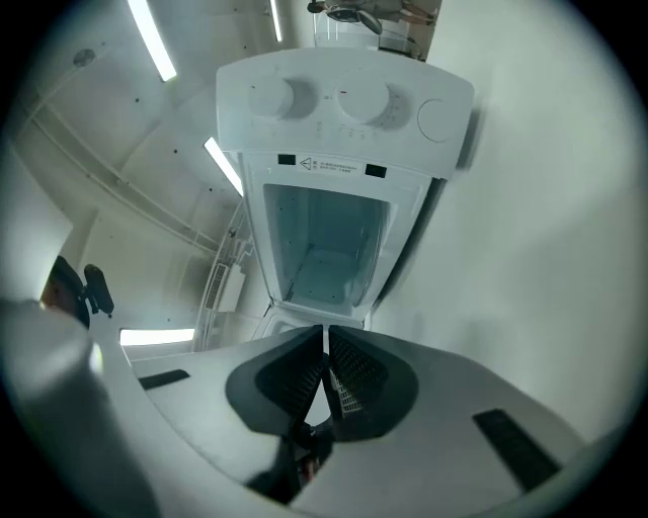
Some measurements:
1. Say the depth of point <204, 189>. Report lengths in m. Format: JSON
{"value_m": 2.522}
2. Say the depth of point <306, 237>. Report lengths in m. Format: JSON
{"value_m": 0.523}
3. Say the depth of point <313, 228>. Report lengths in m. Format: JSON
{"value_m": 0.527}
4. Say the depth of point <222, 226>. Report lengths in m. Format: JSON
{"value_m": 3.133}
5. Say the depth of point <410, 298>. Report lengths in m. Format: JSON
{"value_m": 0.195}
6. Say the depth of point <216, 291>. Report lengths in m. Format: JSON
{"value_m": 2.778}
